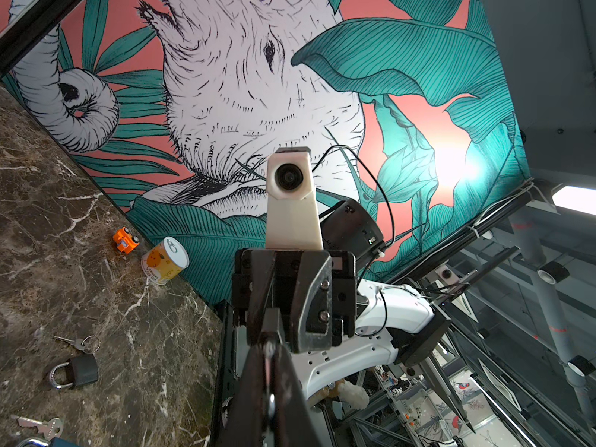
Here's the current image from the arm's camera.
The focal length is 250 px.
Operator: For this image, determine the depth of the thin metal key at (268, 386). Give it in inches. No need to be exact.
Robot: About 3 inches.
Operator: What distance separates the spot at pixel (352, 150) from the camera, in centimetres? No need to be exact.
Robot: About 67 centimetres.
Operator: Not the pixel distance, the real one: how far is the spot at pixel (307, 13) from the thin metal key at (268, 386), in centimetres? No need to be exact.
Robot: About 69 centimetres.
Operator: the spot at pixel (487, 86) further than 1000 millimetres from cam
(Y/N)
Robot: N.
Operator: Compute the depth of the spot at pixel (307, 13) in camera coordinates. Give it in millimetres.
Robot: About 559 millimetres.
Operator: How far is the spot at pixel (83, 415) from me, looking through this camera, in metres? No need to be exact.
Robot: About 0.26 metres.
